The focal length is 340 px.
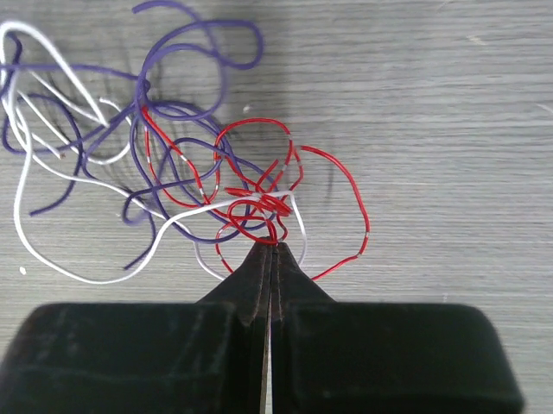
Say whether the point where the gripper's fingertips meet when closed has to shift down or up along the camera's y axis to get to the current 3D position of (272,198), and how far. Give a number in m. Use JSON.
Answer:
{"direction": "up", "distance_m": 0.022}

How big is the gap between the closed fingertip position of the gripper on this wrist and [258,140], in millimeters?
49

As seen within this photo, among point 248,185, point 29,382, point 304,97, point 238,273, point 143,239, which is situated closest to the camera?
point 29,382

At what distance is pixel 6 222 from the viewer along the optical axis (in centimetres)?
18.5

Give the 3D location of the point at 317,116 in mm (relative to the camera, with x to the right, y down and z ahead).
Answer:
(17, -40, 149)

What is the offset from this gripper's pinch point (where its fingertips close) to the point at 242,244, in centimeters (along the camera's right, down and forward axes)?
(-1.7, 0.3, 3.8)

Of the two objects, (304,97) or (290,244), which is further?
(290,244)

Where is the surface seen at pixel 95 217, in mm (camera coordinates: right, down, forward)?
(-99, 6, 182)

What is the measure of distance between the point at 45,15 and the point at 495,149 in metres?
0.199

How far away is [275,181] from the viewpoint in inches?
6.42

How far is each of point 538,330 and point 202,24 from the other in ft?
0.859

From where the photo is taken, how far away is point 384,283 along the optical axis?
0.650 ft

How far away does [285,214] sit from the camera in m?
0.160

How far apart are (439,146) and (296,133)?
6.6cm

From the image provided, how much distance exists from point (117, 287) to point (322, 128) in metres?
0.158

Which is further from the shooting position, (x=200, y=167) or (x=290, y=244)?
(x=290, y=244)

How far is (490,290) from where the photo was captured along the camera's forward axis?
19.8 cm

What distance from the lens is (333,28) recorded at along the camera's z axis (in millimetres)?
131

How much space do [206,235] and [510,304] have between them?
0.613 ft

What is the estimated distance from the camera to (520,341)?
0.221m

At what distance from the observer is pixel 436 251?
185 mm

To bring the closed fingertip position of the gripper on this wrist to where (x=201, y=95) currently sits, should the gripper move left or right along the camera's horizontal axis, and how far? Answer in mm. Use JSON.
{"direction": "left", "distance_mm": 30}

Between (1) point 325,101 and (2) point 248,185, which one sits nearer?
(1) point 325,101

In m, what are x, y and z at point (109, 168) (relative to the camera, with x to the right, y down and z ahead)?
(-0.083, -0.019, 0.166)

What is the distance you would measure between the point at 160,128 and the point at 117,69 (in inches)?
1.15

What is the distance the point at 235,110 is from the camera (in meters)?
0.149

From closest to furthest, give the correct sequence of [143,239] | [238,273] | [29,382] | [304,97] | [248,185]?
[29,382] → [238,273] → [304,97] → [248,185] → [143,239]
